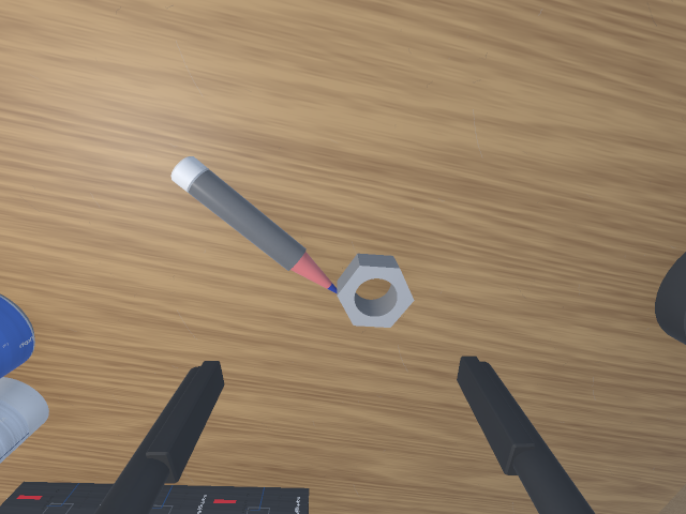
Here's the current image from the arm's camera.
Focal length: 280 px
<question>So how far away from us is the nut at x=378, y=306 in this picture (centimetres)? Answer in a sentence.</question>
<answer>The depth of the nut at x=378, y=306 is 17.5 cm.</answer>
<question>How far away does the marker at x=247, y=220 sit from the point where this was shot (centimetres)? Answer in a sentence.</question>
<answer>From the lens, the marker at x=247, y=220 is about 14.9 cm away.</answer>
<question>Could you figure out which of point x=256, y=369 and point x=564, y=42 is farther away? Answer in a sentence.</question>
<answer>Ranking point x=256, y=369 and point x=564, y=42 by depth, the farther comes out as point x=256, y=369.</answer>
<question>Camera-to-point x=278, y=513 range (centimetres)? Answer in a sentence.</question>
<answer>The distance between the lens and point x=278, y=513 is 23.1 cm.</answer>
<question>quick q: point x=108, y=163 farther from cam than point x=621, y=320? Reply YES or NO.</question>
<answer>NO</answer>
<question>More than 40 cm between the camera and point x=539, y=369? Reply YES or NO.</question>
<answer>NO</answer>
